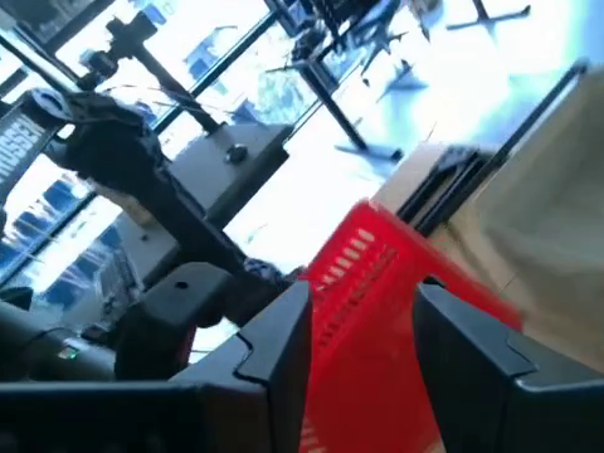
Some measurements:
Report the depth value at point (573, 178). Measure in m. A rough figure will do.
0.4 m.

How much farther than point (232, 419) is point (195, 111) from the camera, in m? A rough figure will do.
1.3 m.

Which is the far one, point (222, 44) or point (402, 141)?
Point (222, 44).

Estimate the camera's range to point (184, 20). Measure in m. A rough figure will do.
3.7 m.

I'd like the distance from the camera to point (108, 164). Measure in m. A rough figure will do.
0.4 m.

